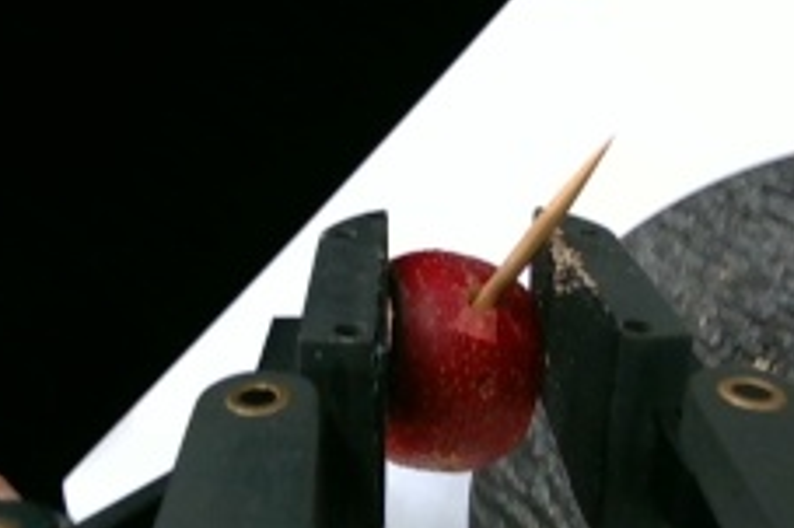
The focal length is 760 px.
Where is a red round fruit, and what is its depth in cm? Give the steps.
Pixel: (463, 365)
Edge pixels: (460, 471), (469, 258)
Size in the image = √((469 − 460)² + (471 − 258)²) = 213 px
Real size ≈ 2.8 cm
Depth = focal length × real size ÷ size in the image = 760 × 2.8 ÷ 213 = 10.0 cm
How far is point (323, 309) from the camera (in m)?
0.077
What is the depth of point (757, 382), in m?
0.068
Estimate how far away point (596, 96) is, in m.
0.424
